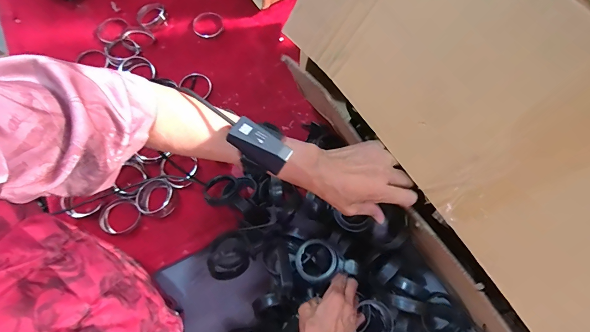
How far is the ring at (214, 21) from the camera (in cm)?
77.2
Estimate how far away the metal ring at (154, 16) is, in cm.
74.8
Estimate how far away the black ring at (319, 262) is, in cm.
52.8
